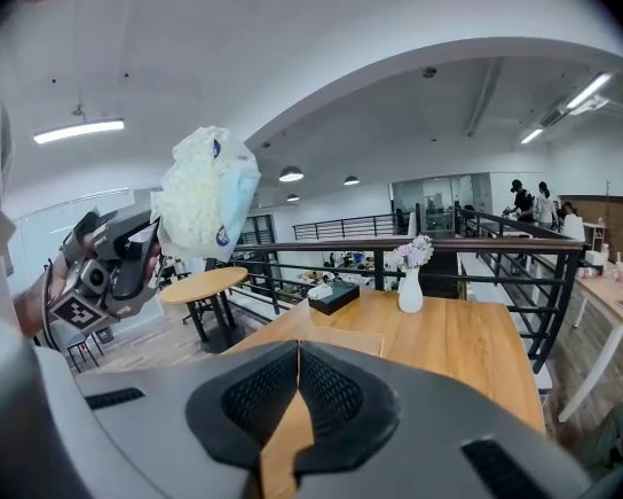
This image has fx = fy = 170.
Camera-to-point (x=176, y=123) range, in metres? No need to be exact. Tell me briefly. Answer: 2.4m.
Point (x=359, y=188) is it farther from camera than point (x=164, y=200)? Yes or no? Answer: Yes
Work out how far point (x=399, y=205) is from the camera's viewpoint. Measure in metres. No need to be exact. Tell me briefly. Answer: Looks like 6.2m.
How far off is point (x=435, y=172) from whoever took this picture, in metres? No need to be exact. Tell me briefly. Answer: About 4.8m.
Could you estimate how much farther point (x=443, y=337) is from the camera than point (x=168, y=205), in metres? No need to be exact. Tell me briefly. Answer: Something like 0.4m.
